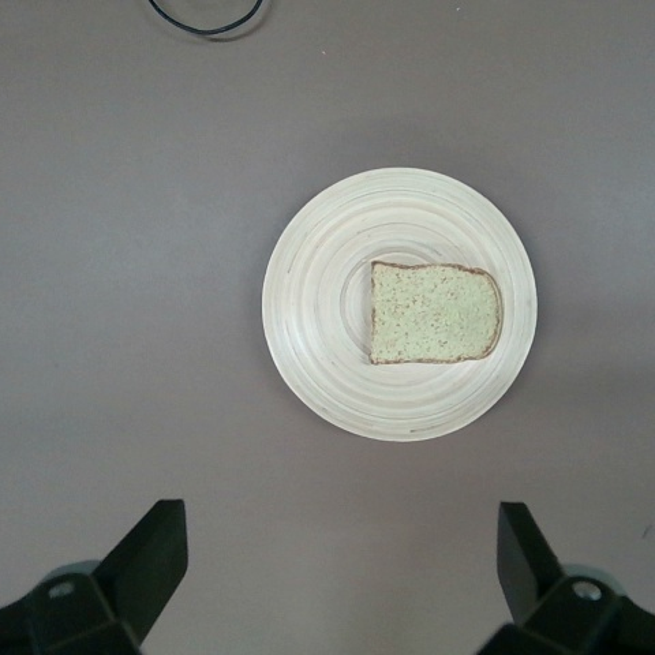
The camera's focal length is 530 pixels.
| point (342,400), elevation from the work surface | 2.7 cm |
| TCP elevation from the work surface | 46.4 cm |
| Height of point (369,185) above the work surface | 2.5 cm |
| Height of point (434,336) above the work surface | 3.1 cm |
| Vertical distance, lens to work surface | 62.0 cm |
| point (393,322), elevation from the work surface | 2.5 cm |
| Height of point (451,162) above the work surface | 0.0 cm |
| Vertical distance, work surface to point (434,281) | 2.9 cm |
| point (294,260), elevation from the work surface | 2.5 cm |
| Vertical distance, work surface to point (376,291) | 2.2 cm |
